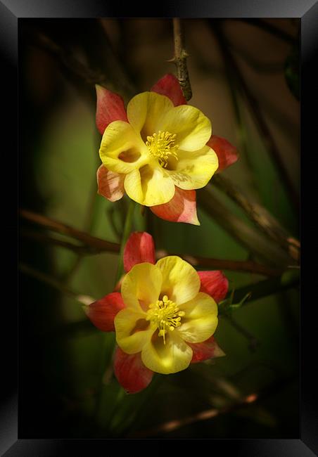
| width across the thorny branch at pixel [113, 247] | 4 millimetres. |
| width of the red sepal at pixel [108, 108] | 13 millimetres. |
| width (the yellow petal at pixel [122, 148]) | 21 millimetres. |
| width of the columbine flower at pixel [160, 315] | 66 millimetres. |
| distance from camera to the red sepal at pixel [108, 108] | 414 millimetres. |
